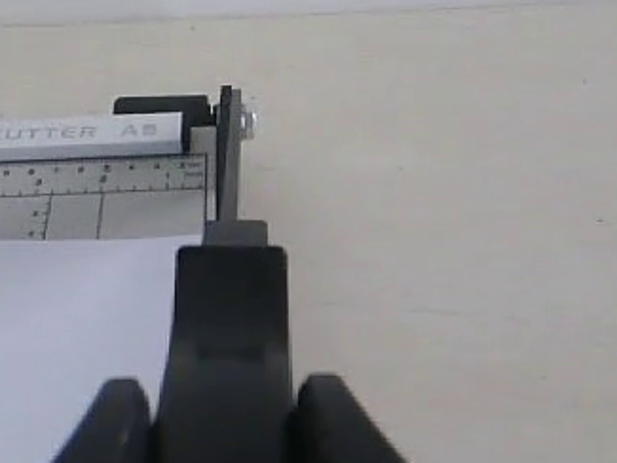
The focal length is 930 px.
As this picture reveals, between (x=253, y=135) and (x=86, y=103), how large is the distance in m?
0.092

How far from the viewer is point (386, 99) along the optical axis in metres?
0.466

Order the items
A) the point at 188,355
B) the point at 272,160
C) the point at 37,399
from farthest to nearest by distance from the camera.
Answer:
the point at 272,160 > the point at 37,399 > the point at 188,355

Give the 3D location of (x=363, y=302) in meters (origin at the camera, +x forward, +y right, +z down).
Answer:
(0.372, 0.021, 0.028)

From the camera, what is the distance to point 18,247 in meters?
0.340

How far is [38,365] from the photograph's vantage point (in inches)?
11.93

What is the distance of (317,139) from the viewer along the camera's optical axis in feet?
1.459

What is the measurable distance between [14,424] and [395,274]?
16.4cm

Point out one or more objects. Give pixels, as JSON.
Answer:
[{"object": "cutter blade", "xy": [230, 287]}]

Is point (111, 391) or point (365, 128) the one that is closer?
point (111, 391)

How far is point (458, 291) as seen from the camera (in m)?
0.376

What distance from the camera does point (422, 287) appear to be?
14.88 inches

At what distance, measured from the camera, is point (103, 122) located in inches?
14.95

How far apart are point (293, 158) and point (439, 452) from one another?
0.531ft

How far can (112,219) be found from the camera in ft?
1.155

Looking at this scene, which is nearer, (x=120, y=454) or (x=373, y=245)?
(x=120, y=454)

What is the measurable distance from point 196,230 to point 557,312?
140 millimetres

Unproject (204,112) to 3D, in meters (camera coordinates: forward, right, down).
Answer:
(0.390, -0.044, -0.050)
